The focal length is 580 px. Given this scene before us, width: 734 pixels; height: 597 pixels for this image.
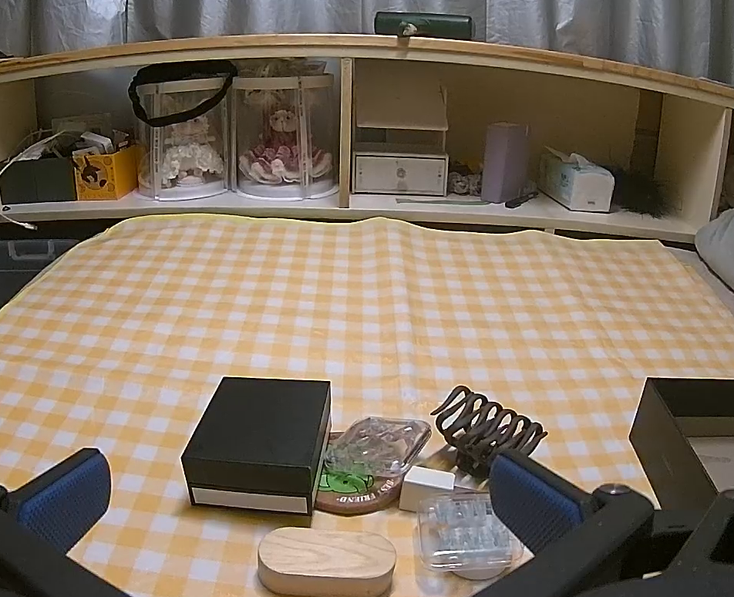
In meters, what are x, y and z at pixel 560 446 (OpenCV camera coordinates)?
(0.184, 0.136, 0.509)

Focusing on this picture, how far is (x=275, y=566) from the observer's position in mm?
338

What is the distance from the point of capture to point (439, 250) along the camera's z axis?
867 millimetres

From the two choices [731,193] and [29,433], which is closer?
[29,433]

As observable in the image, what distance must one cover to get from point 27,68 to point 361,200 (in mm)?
642

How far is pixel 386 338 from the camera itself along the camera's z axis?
0.659 meters

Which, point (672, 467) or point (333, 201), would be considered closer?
point (672, 467)

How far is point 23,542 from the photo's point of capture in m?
0.069

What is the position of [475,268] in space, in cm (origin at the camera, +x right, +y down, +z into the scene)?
(15.7, -4.3, 82.2)

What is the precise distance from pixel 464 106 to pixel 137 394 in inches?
33.34

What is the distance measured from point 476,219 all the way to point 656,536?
901mm

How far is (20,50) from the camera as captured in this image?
106.9 cm

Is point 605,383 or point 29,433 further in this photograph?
point 605,383

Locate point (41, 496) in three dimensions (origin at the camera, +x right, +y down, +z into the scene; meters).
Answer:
(-0.063, 0.039, 0.095)

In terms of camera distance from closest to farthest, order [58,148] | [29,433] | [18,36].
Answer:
[29,433]
[58,148]
[18,36]

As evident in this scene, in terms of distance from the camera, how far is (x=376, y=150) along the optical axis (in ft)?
3.342

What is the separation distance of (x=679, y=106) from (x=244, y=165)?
2.932ft

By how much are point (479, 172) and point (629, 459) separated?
2.366 feet

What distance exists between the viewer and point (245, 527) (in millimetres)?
395

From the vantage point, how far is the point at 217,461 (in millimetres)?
390

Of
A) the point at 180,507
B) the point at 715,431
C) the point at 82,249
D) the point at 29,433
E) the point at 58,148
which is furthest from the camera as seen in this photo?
the point at 58,148

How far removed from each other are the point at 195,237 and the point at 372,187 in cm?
33.9

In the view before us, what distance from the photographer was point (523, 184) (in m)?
1.064
